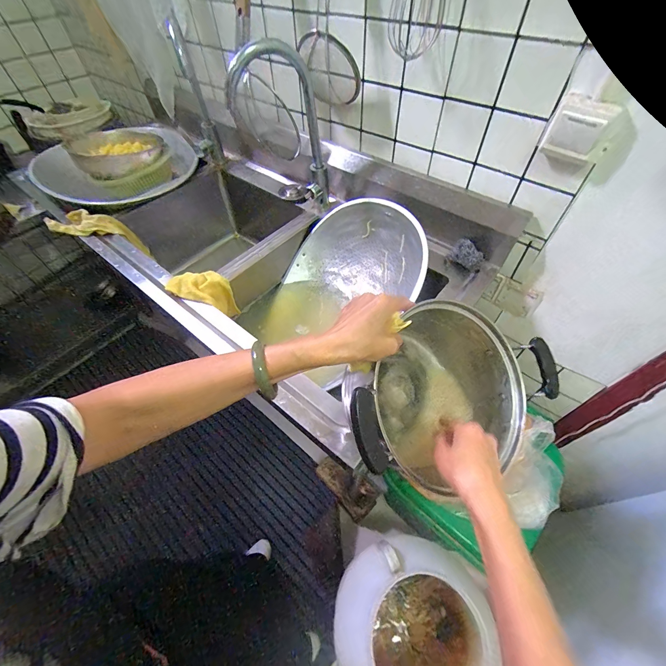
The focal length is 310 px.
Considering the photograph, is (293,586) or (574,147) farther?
(293,586)

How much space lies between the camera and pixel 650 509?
784mm

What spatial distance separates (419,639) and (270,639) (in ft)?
1.688

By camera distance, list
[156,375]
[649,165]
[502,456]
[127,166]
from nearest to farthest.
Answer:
[156,375] → [502,456] → [649,165] → [127,166]

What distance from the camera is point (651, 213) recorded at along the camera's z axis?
0.541m

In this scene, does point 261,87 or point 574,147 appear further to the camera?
point 261,87

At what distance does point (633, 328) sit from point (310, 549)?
4.142 feet

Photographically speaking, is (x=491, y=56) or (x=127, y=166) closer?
(x=491, y=56)

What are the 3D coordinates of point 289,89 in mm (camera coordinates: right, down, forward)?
(-119, -673, 863)

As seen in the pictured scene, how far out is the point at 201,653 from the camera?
1.045 metres

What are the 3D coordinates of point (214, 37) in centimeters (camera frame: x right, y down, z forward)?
(-37.0, -92.3, 97.5)

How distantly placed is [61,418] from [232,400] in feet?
0.454

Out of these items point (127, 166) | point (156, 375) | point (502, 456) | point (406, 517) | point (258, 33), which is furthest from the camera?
point (406, 517)

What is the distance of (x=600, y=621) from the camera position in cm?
67.9

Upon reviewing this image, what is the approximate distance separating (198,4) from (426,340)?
1048mm

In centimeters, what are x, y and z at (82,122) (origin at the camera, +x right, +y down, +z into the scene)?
(-89.3, -75.1, 111.1)

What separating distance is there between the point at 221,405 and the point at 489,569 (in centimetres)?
28.6

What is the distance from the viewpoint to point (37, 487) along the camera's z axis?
22.8 centimetres

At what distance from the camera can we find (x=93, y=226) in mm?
805

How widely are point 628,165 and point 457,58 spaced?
35.1 centimetres

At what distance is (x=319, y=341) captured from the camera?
33.3 centimetres

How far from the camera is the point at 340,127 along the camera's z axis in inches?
31.10

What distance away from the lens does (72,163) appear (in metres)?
0.878
